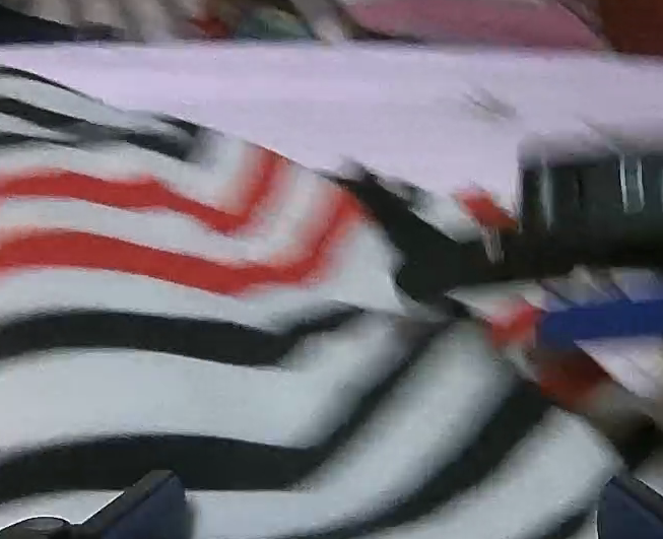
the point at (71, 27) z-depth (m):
1.24
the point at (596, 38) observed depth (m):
1.14
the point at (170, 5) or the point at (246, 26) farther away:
point at (170, 5)
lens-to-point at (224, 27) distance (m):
1.36
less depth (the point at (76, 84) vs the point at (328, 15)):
point at (76, 84)
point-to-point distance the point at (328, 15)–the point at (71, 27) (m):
0.49
